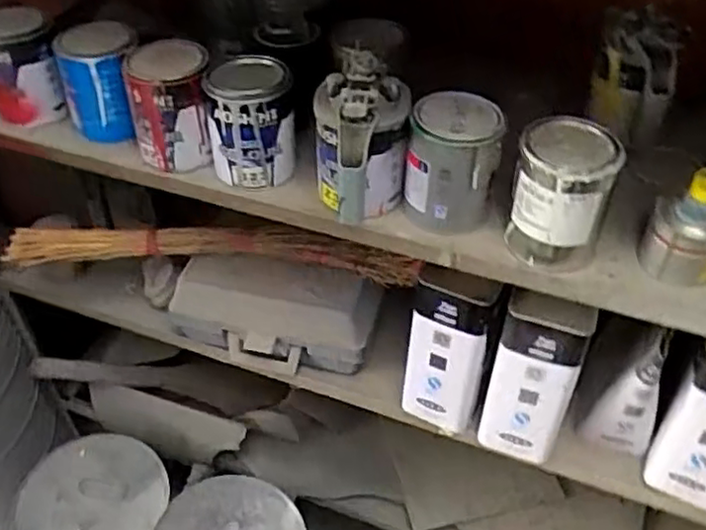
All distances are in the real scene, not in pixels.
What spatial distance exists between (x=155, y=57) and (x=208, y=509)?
0.781 m

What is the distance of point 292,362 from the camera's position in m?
1.070

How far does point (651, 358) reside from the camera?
822 millimetres

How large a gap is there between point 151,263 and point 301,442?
0.502m

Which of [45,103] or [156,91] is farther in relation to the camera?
[45,103]

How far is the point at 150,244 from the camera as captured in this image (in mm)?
1024

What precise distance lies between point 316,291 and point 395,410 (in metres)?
0.216

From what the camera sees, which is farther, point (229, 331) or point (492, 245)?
point (229, 331)

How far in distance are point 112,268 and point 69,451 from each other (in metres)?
0.358

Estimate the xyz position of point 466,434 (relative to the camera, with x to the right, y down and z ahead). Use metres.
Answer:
(0.165, 0.248, 1.007)

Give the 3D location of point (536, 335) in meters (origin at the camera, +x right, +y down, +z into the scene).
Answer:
(0.223, 0.086, 0.835)

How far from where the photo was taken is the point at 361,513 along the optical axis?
52.74 inches

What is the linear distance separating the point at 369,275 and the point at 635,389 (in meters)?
0.397

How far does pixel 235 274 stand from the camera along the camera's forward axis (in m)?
1.034

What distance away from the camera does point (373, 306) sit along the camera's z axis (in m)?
1.027

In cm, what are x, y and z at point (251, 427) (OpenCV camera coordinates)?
(-19.5, 31.3, 132.5)

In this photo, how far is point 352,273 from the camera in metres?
1.050

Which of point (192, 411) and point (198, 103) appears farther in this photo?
point (192, 411)

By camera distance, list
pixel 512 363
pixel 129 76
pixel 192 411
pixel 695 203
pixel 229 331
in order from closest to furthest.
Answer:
pixel 695 203, pixel 129 76, pixel 512 363, pixel 229 331, pixel 192 411

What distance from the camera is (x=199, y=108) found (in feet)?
2.671

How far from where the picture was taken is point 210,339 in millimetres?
1091

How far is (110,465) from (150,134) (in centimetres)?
70.9

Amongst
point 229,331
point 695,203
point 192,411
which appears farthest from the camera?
point 192,411
